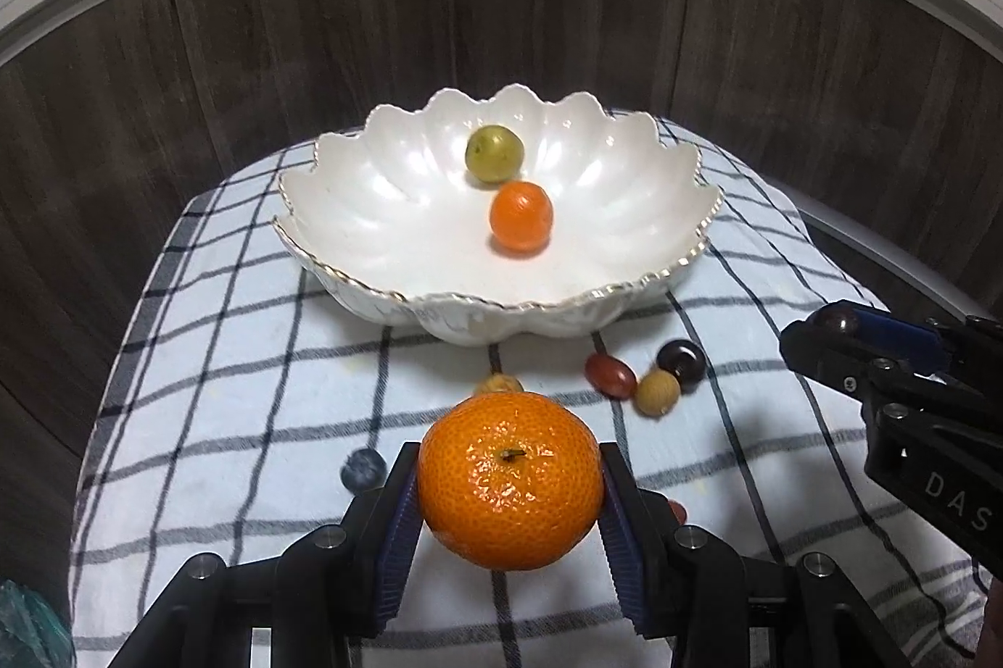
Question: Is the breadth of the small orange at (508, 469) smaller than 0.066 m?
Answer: Yep.

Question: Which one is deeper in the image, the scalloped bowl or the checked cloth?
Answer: scalloped bowl

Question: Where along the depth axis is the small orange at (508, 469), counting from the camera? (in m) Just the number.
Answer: 0.091

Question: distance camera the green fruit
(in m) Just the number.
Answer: 0.323

